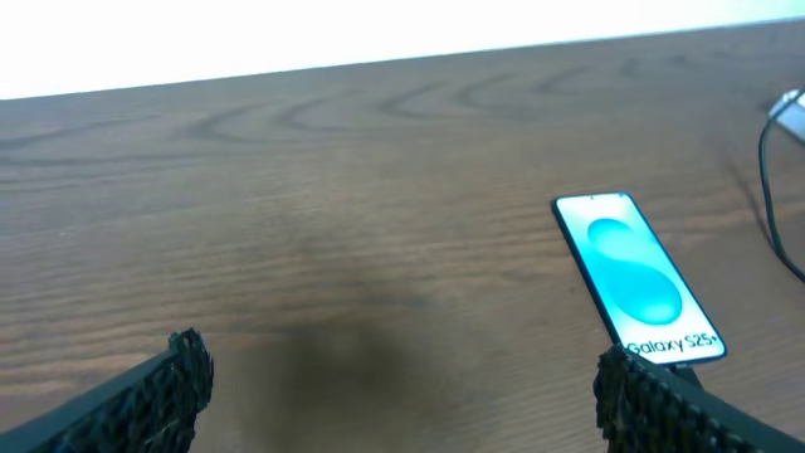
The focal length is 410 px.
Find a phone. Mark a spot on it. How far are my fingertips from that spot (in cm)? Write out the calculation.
Where the fingertips would meet: at (401, 371), depth ≈ 9.5 cm
Phone: at (658, 322), depth ≈ 29.5 cm
Forward = object depth - fingertip depth = 29.5 - 9.5 = 20.0 cm
Right of the fingertips ≈ 18.5 cm
Down from the fingertips ≈ 3.6 cm
Distance = √(forward² + right² + down²) = √(20.0² + 18.5² + 3.6²) = 27.5 cm
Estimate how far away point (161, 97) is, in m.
0.458
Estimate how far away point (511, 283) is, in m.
0.320
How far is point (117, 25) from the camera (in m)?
0.422
